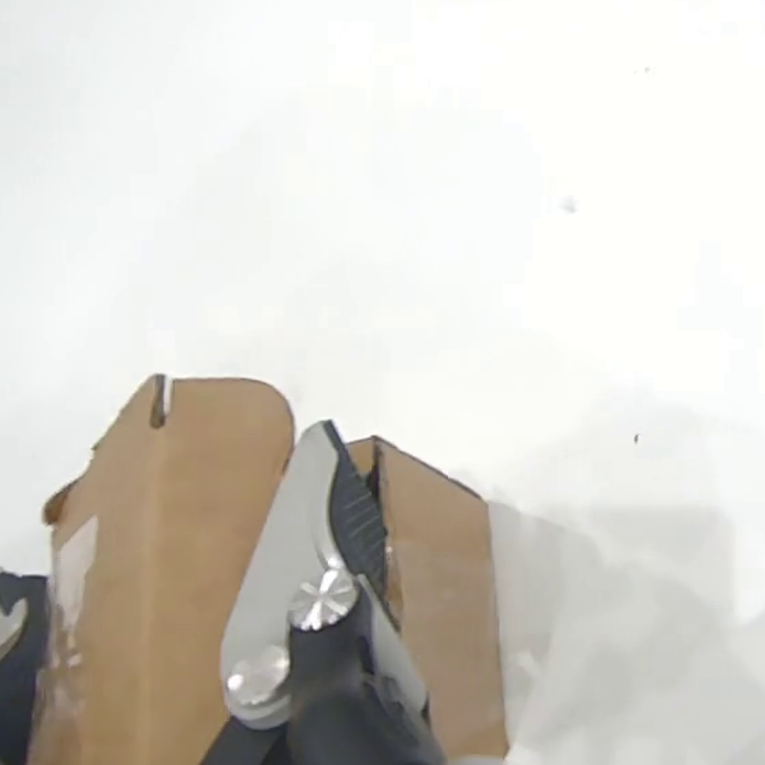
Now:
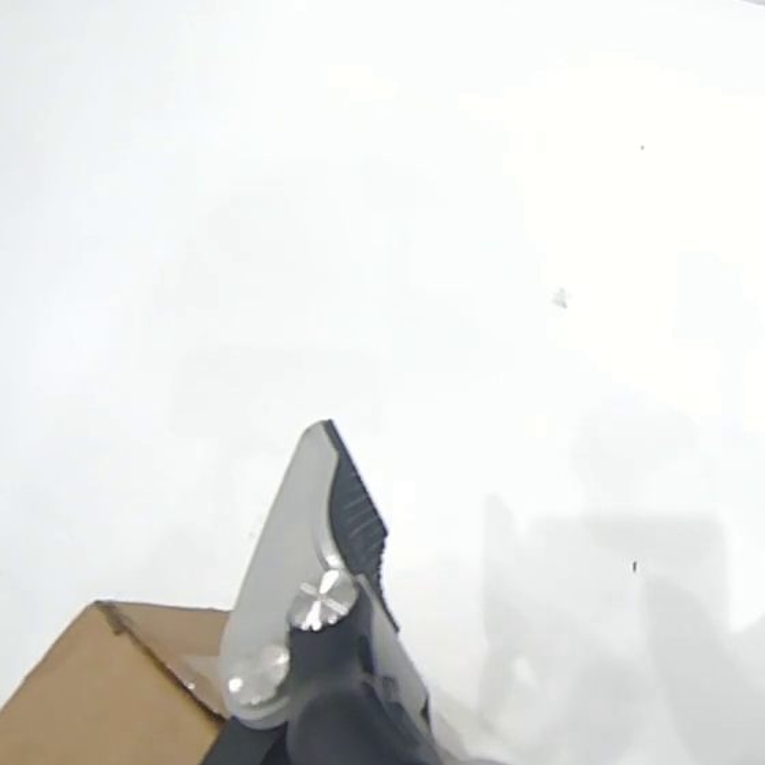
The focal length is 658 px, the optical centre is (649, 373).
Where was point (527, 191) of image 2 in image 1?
[539, 110]
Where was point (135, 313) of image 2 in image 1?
[171, 222]
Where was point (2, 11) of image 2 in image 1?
out of view
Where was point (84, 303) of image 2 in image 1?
[122, 215]
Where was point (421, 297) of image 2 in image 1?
[439, 204]
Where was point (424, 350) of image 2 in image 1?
[442, 251]
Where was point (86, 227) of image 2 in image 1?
[123, 147]
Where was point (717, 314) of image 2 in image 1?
[716, 218]
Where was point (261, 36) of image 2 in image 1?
out of view
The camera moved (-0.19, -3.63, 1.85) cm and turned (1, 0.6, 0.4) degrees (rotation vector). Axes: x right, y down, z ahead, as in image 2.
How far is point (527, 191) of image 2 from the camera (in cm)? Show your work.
Match in image 1: (539, 110)
Lens distortion: small
Without the rotation = (539, 110) rotated by (-1, -0.6, -0.4) degrees = (531, 124)
Parallax in y = 124 - 191 = -67 px
Pixels from centre = 124 - 373 = -249 px
Depth = (focal length * move down - pixels from centre * move ahead) / parallax = (658 * (-3.63) - (-249) * 1.85) / (-67) = (-2388.54 - (-460.65)) / (-67) = -1927.89 / (-67) = 28.8 cm
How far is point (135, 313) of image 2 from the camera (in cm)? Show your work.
Match in image 1: (171, 222)
Lens distortion: too large to triangulate
Depth by eye ~ 26.3 cm
